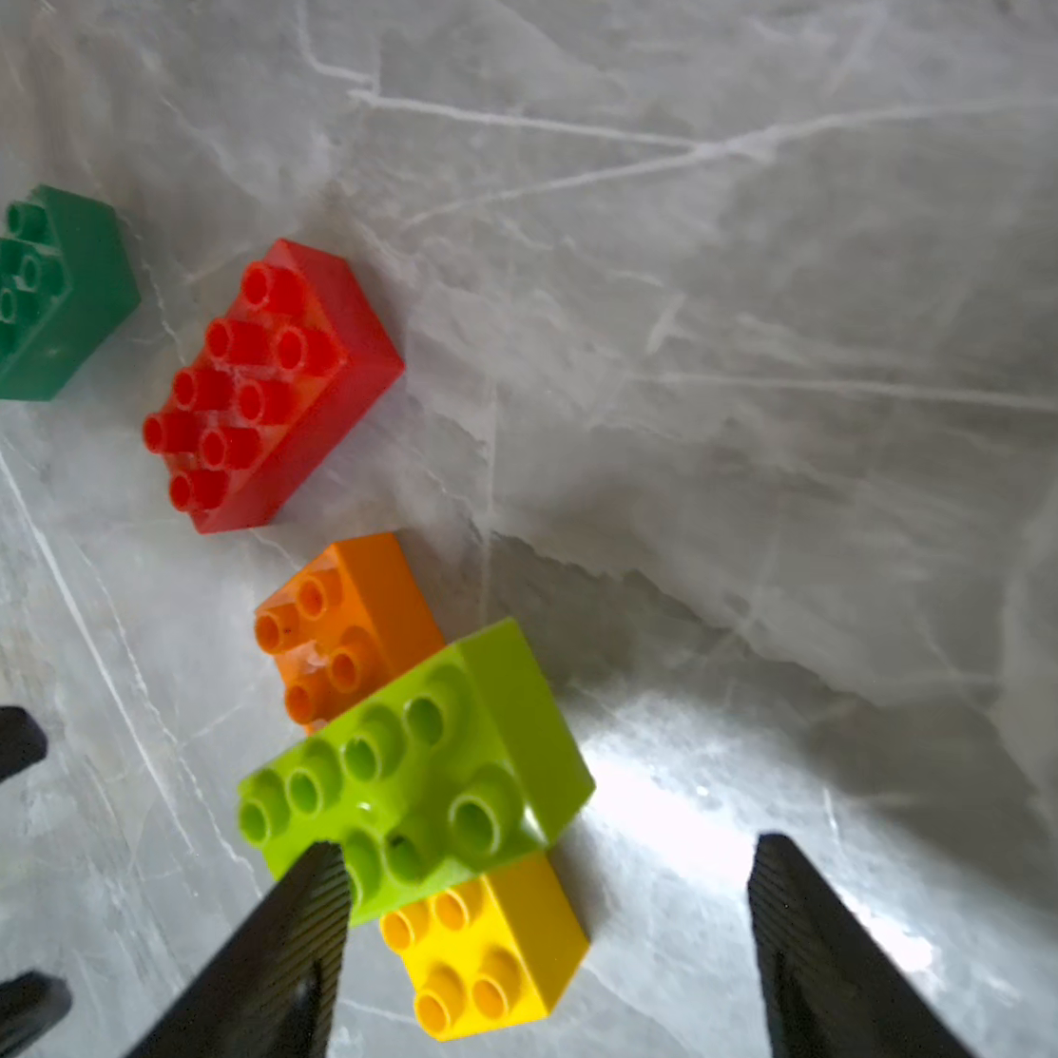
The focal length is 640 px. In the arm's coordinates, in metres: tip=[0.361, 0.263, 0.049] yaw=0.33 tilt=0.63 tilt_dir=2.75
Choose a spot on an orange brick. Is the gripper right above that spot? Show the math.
Orange brick: pixel (349, 628)
Spot straight below the gripper: (557, 853)
Offset right in the picture ≈ -0.055 m
Offset up in the picture ≈ 0.025 m
Picture right, in the arm's axes = (cos(yaw), sin(yaw)) = (cos(0.33), sin(0.33)) = (0.946, 0.324)
Picture up, in the arm's axes = (-sin(yaw), cos(yaw)) = (-0.324, 0.946)
Move = offset right × picture right + offset up × picture up = -0.055 × (0.946, 0.324) + 0.025 × (-0.324, 0.946) = (-0.060, 0.006) m
Goal = tip + move = (0.361, 0.263) + (-0.060, 0.006) = (0.301, 0.269) m
Length of the move = √((-0.060)² + 0.006²) = 0.060 m
Lined up (within 0.02 m)? 0.060 ≥ 0.02, so no
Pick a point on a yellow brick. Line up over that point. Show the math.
Yellow brick: pixel (489, 941)
Spot straight below the gripper: (557, 853)
Offset right in the picture ≈ -0.021 m
Offset up in the picture ≈ -0.030 m
Picture right, in the arm's axes = (cos(yaw), sin(yaw)) = (cos(0.33), sin(0.33)) = (0.946, 0.324)
Picture up, in the arm's axes = (-sin(yaw), cos(yaw)) = (-0.324, 0.946)
Move = offset right × picture right + offset up × picture up = -0.021 × (0.946, 0.324) + (-0.030) × (-0.324, 0.946) = (-0.010, -0.035) m
Goal = tip + move = (0.361, 0.263) + (-0.010, -0.035) = (0.351, 0.228) m
Length of the move = √((-0.010)² + (-0.035)²) = 0.036 m
Already lined up (within 0.02 m)? 0.036 ≥ 0.02, so no
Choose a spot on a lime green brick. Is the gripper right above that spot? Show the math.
Lime green brick: pixel (444, 779)
Spot straight below the gripper: (557, 853)
Offset right in the picture ≈ -0.017 m
Offset up in the picture ≈ 0.010 m
Picture right, in the arm's axes = (cos(yaw), sin(yaw)) = (cos(0.33), sin(0.33)) = (0.946, 0.324)
Picture up, in the arm's axes = (-sin(yaw), cos(yaw)) = (-0.324, 0.946)
Move = offset right × picture right + offset up × picture up = -0.017 × (0.946, 0.324) + 0.010 × (-0.324, 0.946) = (-0.019, 0.004) m
Goal = tip + move = (0.361, 0.263) + (-0.019, 0.004) = (0.342, 0.267) m
Length of the move = √((-0.019)² + 0.004²) = 0.019 m
Lined up (within 0.02 m)? 0.019 < 0.02, so yes
